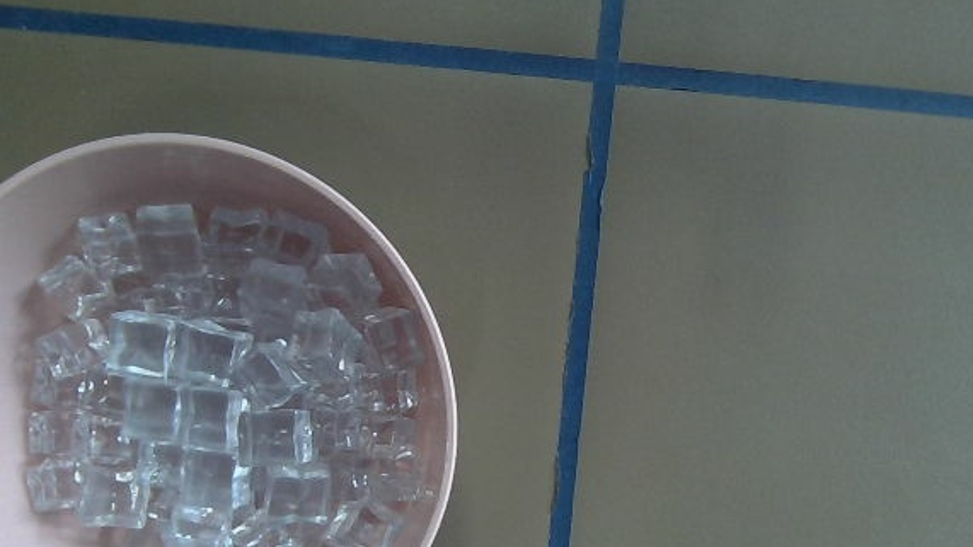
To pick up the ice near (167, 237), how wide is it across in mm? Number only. 23
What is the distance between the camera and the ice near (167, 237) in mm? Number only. 317
